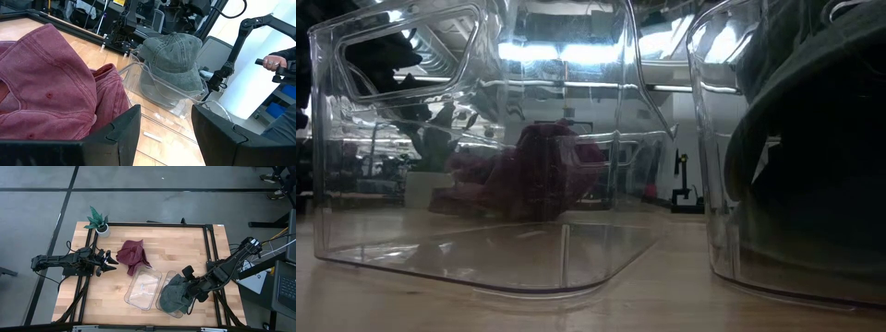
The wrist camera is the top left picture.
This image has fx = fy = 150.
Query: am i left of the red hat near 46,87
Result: no
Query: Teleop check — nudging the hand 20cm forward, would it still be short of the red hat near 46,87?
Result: no
